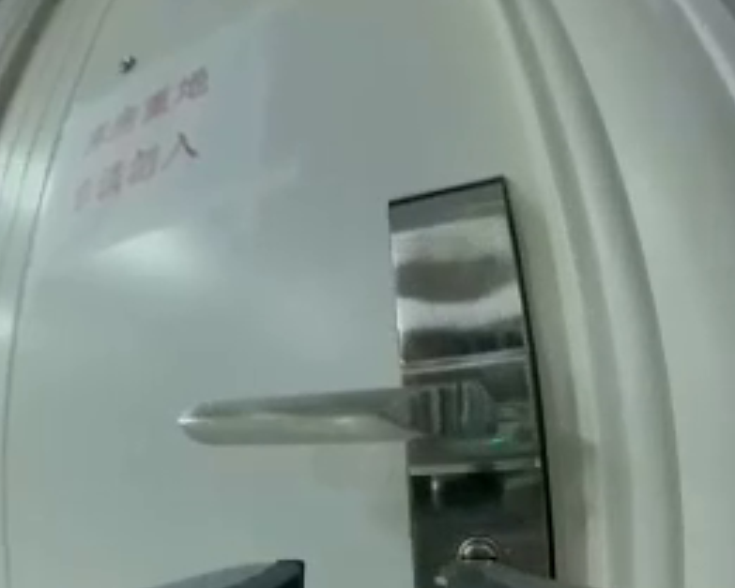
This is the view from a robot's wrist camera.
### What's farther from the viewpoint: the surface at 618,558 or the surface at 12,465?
The surface at 12,465 is deeper.

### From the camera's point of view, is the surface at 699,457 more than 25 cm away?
No

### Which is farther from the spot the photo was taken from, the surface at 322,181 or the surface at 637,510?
The surface at 322,181 is deeper.

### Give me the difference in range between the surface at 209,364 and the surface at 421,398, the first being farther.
It's 12.0 cm farther away.

